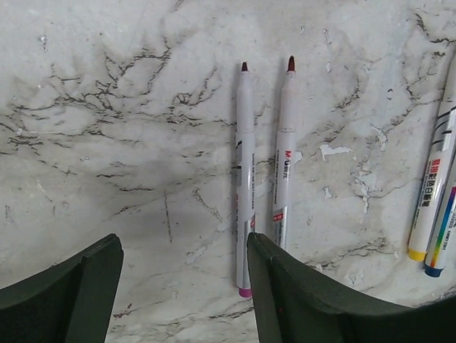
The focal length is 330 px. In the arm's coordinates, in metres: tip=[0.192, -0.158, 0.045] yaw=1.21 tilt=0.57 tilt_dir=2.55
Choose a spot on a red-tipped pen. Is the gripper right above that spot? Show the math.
Red-tipped pen: pixel (291, 68)
Spot straight below the gripper: (177, 213)
Gap right in the picture ≈ 0.057 m
Gap up in the picture ≈ 0.076 m
Picture right, in the arm's axes = (cos(yaw), sin(yaw)) = (cos(1.21), sin(1.21)) = (0.353, 0.936)
Picture up, in the arm's axes = (-sin(yaw), cos(yaw)) = (-0.936, 0.353)
Move = gap right * picture right + gap up * picture up = 0.057 * (0.353, 0.936) + 0.076 * (-0.936, 0.353) = (-0.051, 0.080) m
Target = tip + move = (0.192, -0.158) + (-0.051, 0.080) = (0.141, -0.078) m
Length of the move = sqrt((-0.051)^2 + 0.080^2) = 0.095 m
Lined up (within 0.02 m)? 0.095 >= 0.02, so no
